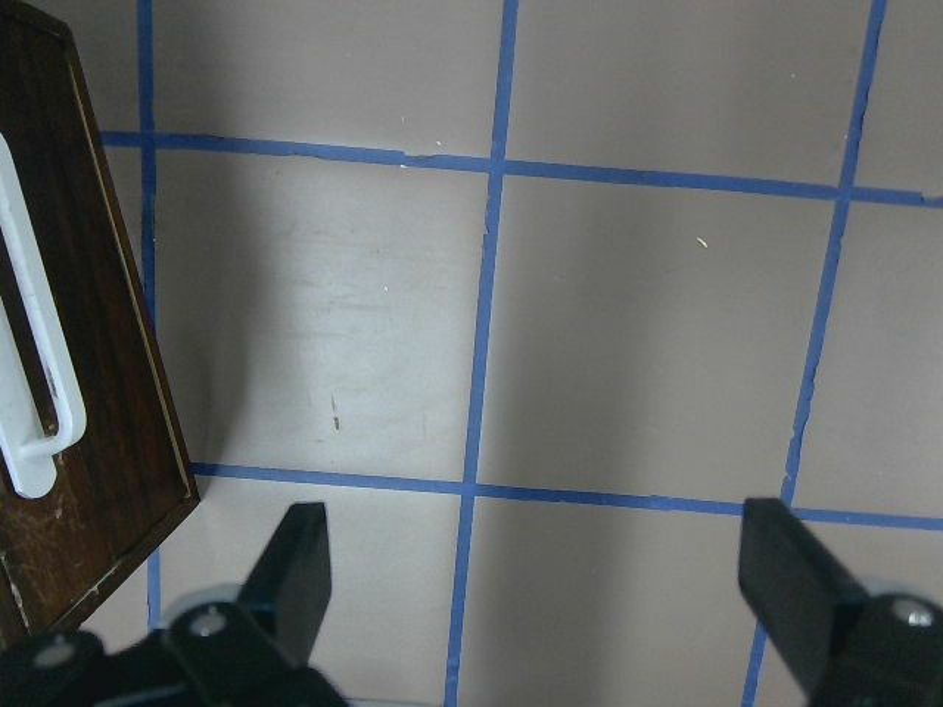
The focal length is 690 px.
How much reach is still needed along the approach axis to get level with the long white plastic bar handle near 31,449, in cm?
16.3 cm or so.
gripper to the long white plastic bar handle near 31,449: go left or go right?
Looks like left.
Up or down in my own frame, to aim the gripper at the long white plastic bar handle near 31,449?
Move down.
